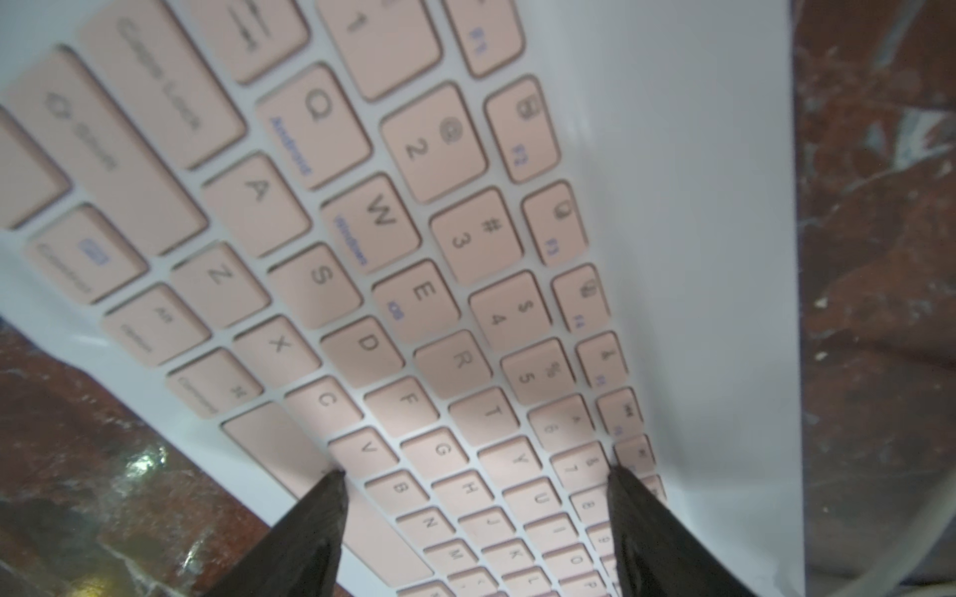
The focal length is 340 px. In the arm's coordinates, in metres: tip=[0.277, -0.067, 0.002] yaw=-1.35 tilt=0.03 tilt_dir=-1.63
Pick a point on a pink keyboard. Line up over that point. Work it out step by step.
Pink keyboard: pixel (383, 330)
Where the gripper would land: (476, 486)
Error right in the picture: about -0.020 m
Error up in the picture: about 0.050 m
Picture right, in the arm's axes = (cos(yaw), sin(yaw)) = (cos(-1.35), sin(-1.35)) = (0.219, -0.976)
Picture up, in the arm's axes = (-sin(yaw), cos(yaw)) = (0.976, 0.219)
Move = error right * picture right + error up * picture up = -0.020 * (0.219, -0.976) + 0.050 * (0.976, 0.219) = (0.044, 0.030) m
Target = tip + move = (0.277, -0.067) + (0.044, 0.030) = (0.321, -0.037) m
Length of the move = sqrt(0.044^2 + 0.030^2) = 0.053 m
Lined up to begin with (within 0.02 m)? 0.053 >= 0.02, so no
